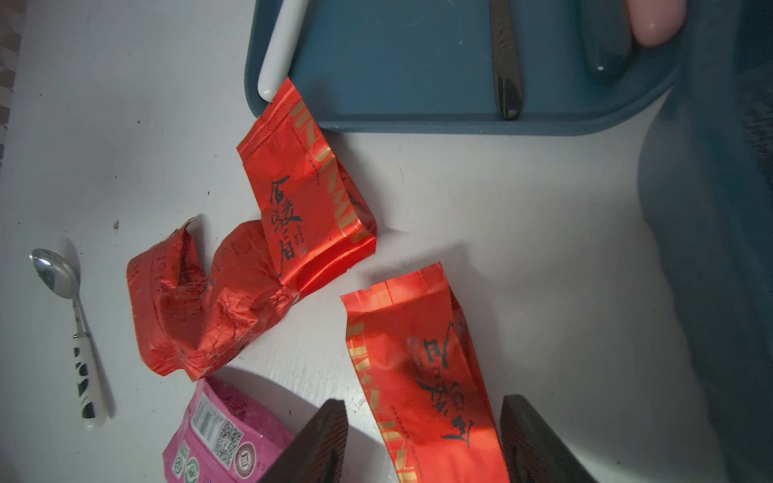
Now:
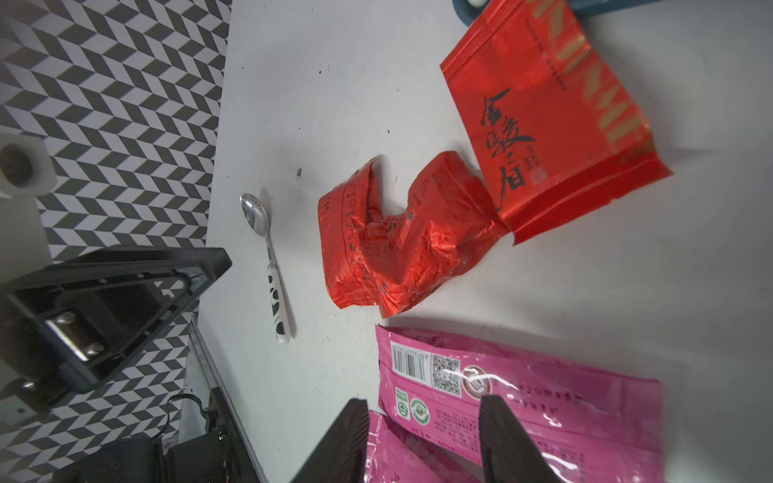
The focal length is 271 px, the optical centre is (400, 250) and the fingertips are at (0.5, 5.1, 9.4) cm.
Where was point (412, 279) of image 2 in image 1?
[209, 343]
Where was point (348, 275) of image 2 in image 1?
[164, 341]
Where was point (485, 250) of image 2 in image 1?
[287, 306]
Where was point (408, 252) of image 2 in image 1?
[207, 317]
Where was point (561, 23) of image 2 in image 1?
[314, 136]
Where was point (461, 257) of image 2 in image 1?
[259, 316]
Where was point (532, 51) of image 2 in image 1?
[299, 151]
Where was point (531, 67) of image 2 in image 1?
[300, 162]
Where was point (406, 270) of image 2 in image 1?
[202, 335]
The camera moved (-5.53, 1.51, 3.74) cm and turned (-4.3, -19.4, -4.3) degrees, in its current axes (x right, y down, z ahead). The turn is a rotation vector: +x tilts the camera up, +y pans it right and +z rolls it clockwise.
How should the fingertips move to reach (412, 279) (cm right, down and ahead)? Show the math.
Match in image 1: (209, 343)
Lens distortion: small
Corrected for the turn = (209, 343) rotated by (4.3, 19.4, 4.3) degrees = (321, 300)
Disparity in x = 321 - 412 = -91 px
Pixels from centre = 321 - 400 = -79 px
Depth = (focal length * move right - pixels from centre * move ahead) / disparity = (271 * (-5.53) - (-79) * 3.74) / (-91) = (-1498.63 - (-295.46)) / (-91) = -1203.17 / (-91) = 13.2 cm
Right of the camera = (x - centre x) * depth / focal length = (412 - 400) * 13.2 / 271 = 0.6 cm
Down from the camera = (y - centre y) * depth / focal length = (279 - 250) * 13.2 / 271 = 1.4 cm
From the fingertips = (right, down, depth) - fingertips = (0.6, 1.4, 13.2) - (0.5, 5.1, 9.4) = (0.1, -3.7, 3.8) cm
Between the fingers? no
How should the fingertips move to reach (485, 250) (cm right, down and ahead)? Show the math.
Match in image 1: (287, 306)
Lens distortion: small
Corrected for the turn = (287, 306) rotated by (4.3, 19.4, 4.3) degrees = (383, 277)
Disparity in x = 383 - 485 = -102 px
Pixels from centre = 383 - 400 = -17 px
Depth = (focal length * move right - pixels from centre * move ahead) / disparity = (271 * (-5.53) - (-17) * 3.74) / (-102) = (-1498.63 - (-63.58)) / (-102) = -1435.05 / (-102) = 14.1 cm
Right of the camera = (x - centre x) * depth / focal length = (485 - 400) * 14.1 / 271 = 4.4 cm
Down from the camera = (y - centre y) * depth / focal length = (250 - 250) * 14.1 / 271 = 0.0 cm
From the fingertips = (right, down, depth) - fingertips = (4.4, 0.0, 14.1) - (0.5, 5.1, 9.4) = (3.9, -5.1, 4.7) cm
Between the fingers? no
